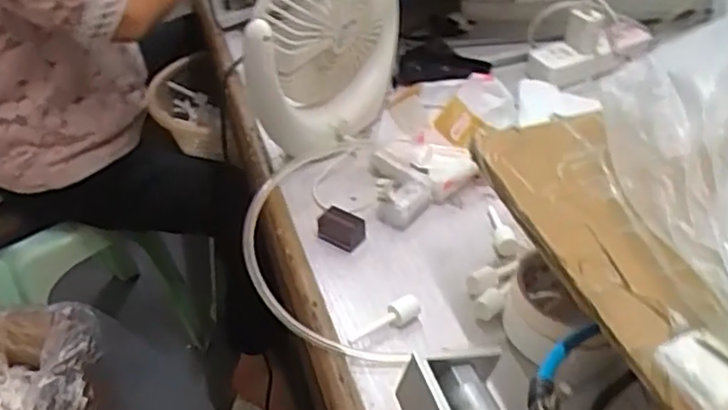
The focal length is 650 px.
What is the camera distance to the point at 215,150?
1090mm

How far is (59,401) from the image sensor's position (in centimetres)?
76.8

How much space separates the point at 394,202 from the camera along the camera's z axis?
23.53 inches

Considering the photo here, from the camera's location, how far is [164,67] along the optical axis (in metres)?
1.27

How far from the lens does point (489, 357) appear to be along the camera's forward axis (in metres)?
0.40

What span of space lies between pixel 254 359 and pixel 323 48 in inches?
27.88

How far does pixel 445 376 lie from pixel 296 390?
76.9cm

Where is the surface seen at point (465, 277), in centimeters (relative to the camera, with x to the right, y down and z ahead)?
(8.5, 6.0, 54.4)

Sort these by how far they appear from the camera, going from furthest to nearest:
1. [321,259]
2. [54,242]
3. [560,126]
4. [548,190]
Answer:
[54,242], [321,259], [560,126], [548,190]

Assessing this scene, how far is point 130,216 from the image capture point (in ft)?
3.55

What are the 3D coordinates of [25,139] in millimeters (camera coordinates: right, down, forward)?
(-479, -92, 927)

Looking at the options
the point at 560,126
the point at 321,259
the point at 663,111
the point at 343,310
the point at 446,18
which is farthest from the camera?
the point at 446,18

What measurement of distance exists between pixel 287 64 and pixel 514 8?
456mm

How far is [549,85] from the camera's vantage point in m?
0.78

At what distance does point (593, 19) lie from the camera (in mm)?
772

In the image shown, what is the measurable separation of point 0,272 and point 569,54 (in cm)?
92.9

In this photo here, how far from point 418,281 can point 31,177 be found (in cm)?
68.0

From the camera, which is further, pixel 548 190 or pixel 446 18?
pixel 446 18

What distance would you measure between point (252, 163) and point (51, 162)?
40.6 cm

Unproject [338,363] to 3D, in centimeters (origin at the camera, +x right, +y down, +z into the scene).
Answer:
(-1.9, 11.6, 48.1)

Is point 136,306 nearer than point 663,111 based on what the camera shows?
No

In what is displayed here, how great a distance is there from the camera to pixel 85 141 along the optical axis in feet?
3.15

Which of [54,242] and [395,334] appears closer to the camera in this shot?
[395,334]
